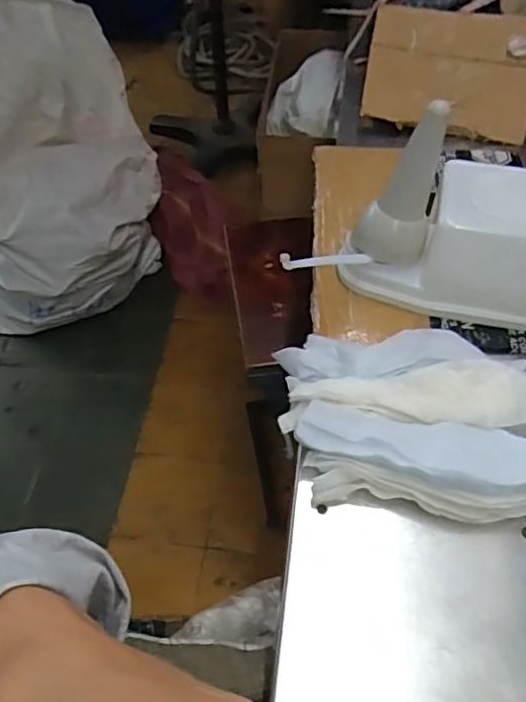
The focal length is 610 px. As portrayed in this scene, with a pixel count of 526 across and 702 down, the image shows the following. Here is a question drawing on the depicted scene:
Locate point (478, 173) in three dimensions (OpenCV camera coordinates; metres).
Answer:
(0.190, -0.154, 0.555)

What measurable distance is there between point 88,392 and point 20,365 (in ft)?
0.684

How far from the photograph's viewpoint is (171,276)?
1737mm

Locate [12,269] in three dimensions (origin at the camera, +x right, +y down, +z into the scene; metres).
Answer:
(-0.605, -0.193, 1.506)

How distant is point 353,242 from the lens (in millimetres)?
609

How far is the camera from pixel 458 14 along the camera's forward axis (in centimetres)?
82.3

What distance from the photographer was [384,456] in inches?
18.35

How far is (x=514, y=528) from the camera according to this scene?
48.2 centimetres

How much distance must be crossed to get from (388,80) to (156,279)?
1.058 metres

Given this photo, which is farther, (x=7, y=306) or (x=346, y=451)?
(x=7, y=306)

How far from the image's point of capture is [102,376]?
5.067ft

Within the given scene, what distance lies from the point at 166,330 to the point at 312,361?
1.141 metres

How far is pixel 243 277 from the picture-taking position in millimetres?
971

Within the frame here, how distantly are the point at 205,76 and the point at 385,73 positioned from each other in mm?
1749

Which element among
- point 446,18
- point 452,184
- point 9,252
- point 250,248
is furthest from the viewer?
point 9,252

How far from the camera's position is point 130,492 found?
1367 millimetres

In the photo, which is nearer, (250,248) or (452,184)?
(452,184)

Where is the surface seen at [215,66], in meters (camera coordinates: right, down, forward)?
(-0.174, -1.039, 2.358)

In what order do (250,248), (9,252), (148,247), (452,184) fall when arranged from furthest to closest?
(148,247), (9,252), (250,248), (452,184)

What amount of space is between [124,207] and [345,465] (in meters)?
1.164

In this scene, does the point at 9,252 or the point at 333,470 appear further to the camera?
the point at 9,252

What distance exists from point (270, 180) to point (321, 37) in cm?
38.9

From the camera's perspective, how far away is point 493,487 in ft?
1.456
